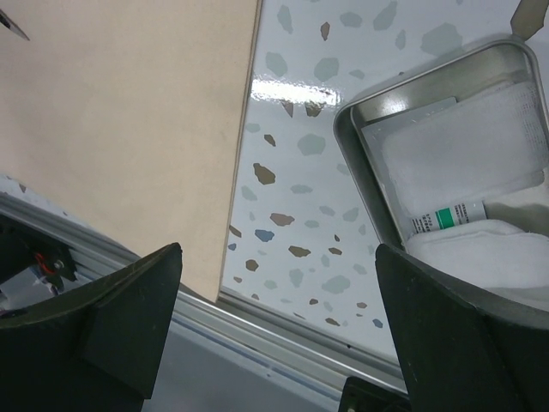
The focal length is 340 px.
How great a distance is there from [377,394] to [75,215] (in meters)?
0.395

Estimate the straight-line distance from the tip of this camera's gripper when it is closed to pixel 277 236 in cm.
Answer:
12.5

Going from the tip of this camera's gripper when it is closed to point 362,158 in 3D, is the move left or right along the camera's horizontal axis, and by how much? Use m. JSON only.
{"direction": "right", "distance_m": 0.050}

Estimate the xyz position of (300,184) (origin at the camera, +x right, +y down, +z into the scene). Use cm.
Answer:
(1.4, -1.9, 23.9)

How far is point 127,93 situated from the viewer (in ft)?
0.870

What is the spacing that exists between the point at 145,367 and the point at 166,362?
461mm

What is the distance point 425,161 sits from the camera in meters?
0.176

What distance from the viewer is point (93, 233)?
1.386ft

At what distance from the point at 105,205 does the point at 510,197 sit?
1.210ft

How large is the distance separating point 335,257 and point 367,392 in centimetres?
15.2

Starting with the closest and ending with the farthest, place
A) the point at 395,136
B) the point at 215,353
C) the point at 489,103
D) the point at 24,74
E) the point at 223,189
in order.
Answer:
the point at 489,103 < the point at 395,136 < the point at 223,189 < the point at 24,74 < the point at 215,353

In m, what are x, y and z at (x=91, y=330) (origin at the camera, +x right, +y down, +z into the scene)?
(-0.045, 0.028, 0.079)

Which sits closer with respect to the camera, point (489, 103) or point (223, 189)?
point (489, 103)

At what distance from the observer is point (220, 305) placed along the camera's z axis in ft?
1.215

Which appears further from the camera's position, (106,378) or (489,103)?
(489,103)

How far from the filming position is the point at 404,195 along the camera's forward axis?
18.5 centimetres

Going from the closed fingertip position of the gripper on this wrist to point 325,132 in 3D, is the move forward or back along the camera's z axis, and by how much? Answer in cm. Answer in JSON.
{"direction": "forward", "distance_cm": 6.0}

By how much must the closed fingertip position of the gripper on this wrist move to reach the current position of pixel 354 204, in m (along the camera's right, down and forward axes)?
(0.050, -0.022, 0.077)

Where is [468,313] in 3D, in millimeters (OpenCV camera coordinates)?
(43, 23, 77)

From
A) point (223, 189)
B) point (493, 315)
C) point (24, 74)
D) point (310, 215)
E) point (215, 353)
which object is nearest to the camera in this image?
point (493, 315)

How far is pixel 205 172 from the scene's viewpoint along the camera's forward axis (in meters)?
0.271

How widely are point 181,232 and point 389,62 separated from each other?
0.781 feet

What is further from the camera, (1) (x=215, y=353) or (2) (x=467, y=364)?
(1) (x=215, y=353)

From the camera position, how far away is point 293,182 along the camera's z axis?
0.240 metres

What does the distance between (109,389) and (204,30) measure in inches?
7.84

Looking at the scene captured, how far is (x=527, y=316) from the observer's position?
0.070 metres

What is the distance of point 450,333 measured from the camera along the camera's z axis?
3.33 inches
